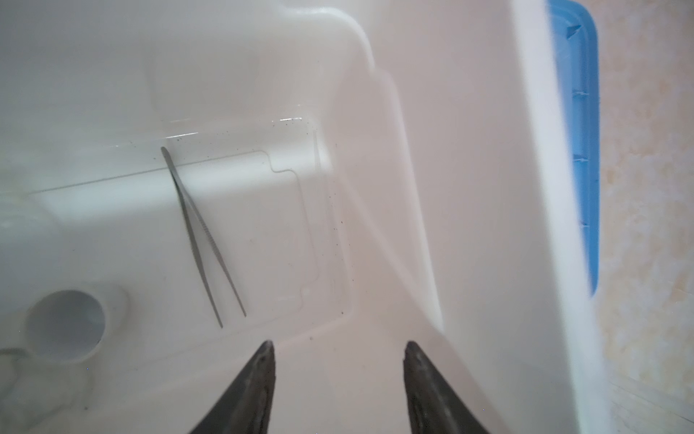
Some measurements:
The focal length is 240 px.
(1) Suppose a hand presses on the camera-view left side of the small white cup at (65, 322) and shoves it sideways; will the small white cup at (65, 322) go toward the gripper or away from the gripper?
Solution: toward the gripper
(2) Which side of the frame should the arm head for if it wants to touch the tweezers at (192, 237): left or right?
Solution: left
(3) With x increasing to the right across the image, is the x-coordinate of the tweezers at (192, 237) greater than that of the small white cup at (65, 322)?
Solution: yes
